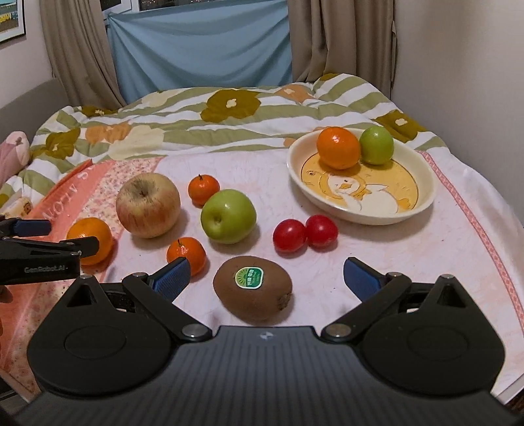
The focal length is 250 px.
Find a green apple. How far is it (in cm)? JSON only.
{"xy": [228, 216], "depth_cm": 22.1}
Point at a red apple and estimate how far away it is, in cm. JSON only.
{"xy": [148, 205], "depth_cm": 22.1}
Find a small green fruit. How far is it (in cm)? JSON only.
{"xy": [377, 145], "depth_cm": 30.6}
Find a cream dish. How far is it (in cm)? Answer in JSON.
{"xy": [422, 203], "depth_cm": 23.4}
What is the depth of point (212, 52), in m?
1.281
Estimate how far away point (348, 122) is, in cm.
80.4
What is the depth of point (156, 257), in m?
0.236
